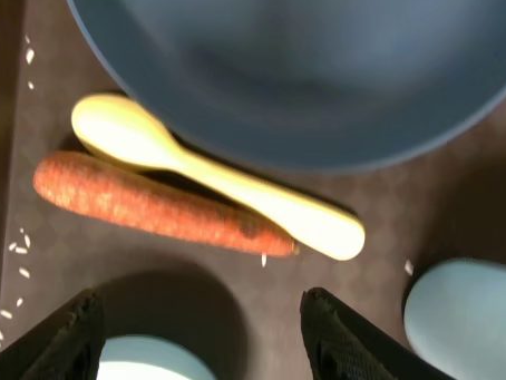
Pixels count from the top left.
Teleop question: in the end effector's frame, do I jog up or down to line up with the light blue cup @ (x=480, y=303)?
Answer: down
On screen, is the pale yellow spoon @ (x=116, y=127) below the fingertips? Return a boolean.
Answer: false
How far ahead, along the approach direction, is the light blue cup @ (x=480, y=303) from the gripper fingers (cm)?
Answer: 3.8
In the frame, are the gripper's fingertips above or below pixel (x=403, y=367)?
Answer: above
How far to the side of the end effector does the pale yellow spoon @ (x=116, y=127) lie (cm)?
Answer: 4.1 left
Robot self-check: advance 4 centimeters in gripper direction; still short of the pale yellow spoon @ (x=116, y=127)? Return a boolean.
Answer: true
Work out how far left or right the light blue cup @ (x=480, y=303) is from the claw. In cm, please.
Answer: 11.5 right
